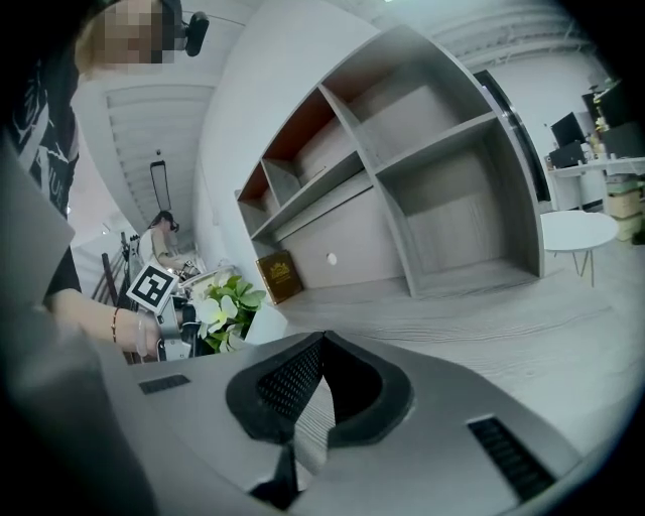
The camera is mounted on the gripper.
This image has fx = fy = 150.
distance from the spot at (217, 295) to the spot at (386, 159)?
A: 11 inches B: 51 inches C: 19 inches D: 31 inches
C
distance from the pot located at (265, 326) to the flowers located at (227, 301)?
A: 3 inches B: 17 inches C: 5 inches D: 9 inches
A
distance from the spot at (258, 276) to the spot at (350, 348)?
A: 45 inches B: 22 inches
A
